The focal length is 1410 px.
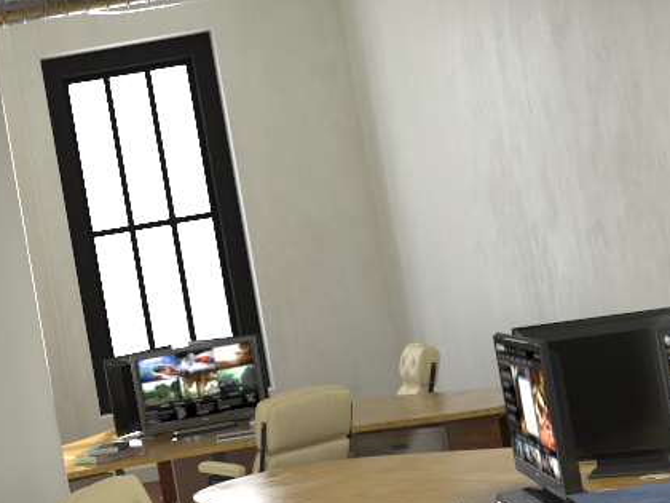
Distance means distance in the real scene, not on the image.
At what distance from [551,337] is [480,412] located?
2.64 m

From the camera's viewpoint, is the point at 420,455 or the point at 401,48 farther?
the point at 401,48

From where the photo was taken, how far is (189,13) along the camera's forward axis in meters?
13.0

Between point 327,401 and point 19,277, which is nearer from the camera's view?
point 19,277

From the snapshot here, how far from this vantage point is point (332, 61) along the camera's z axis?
43.6 feet

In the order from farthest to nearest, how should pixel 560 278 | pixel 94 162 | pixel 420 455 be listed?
pixel 94 162
pixel 560 278
pixel 420 455

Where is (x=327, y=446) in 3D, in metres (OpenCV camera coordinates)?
(-0.04, 1.04, 7.74)

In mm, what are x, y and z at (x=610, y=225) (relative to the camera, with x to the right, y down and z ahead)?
(1526, -139, 8821)

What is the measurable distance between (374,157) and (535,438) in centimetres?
823

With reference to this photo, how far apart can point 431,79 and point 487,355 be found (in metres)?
2.12

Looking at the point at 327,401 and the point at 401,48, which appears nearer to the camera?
the point at 327,401

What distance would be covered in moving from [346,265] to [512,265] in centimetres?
308

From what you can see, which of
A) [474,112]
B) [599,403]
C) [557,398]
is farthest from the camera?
[474,112]

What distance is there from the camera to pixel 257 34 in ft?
43.1

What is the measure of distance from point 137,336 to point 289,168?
8.05 meters

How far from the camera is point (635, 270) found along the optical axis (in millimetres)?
8605

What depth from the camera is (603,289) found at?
29.7ft

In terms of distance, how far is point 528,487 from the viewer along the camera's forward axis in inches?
204

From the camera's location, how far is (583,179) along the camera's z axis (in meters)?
9.06

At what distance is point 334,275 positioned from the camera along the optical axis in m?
13.2

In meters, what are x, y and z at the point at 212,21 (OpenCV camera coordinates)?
(-1.10, -2.09, 13.05)

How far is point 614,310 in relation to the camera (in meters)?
8.94

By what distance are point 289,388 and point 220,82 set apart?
285 centimetres
